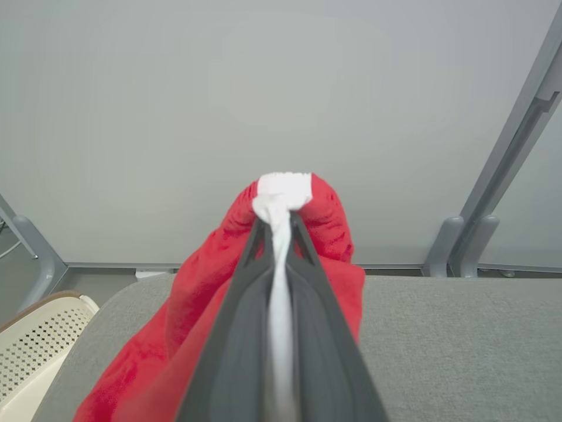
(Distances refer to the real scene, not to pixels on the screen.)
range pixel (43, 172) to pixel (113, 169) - 16.5 cm
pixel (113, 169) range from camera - 56.5 cm
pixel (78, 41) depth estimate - 40.7 cm
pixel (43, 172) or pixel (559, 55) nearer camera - pixel (559, 55)
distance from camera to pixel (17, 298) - 69.1 cm
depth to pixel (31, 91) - 46.3 cm
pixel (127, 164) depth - 55.6 cm
